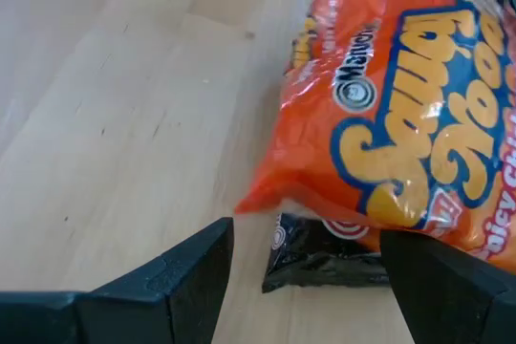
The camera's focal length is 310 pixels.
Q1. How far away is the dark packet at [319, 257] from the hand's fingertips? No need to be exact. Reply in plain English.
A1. The dark packet at [319, 257] is located 2 cm from the end effector's fingertips.

